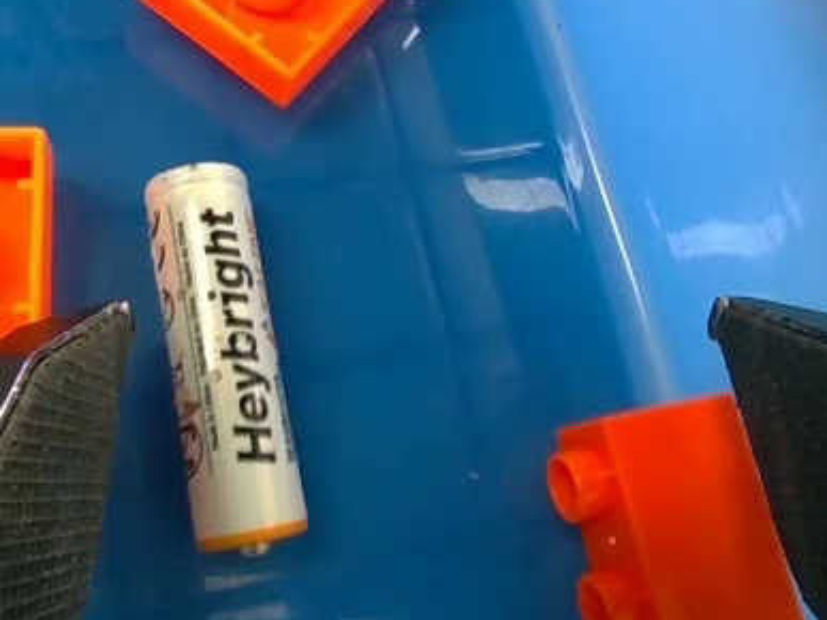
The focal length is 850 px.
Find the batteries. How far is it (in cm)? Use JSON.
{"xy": [225, 355], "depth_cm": 10.6}
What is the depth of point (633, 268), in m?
0.130
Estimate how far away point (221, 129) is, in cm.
12.4
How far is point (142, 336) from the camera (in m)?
0.115
